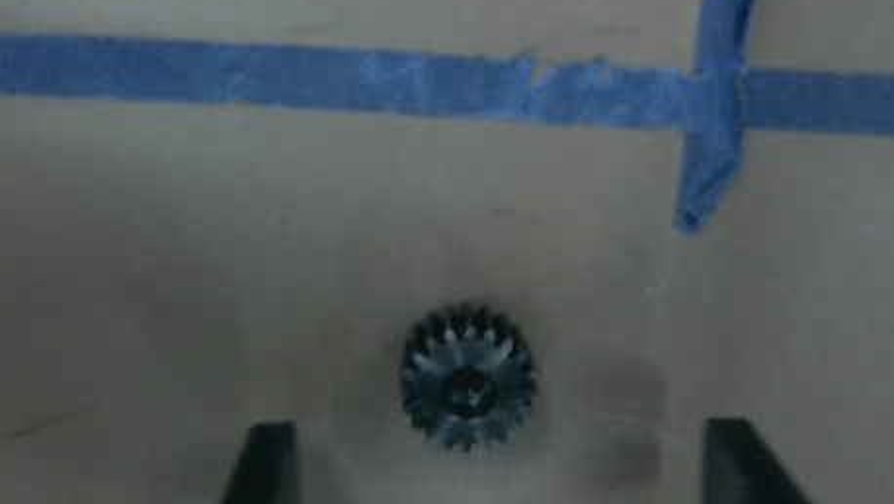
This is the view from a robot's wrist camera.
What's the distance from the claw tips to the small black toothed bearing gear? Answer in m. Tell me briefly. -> 0.023 m in a straight line.
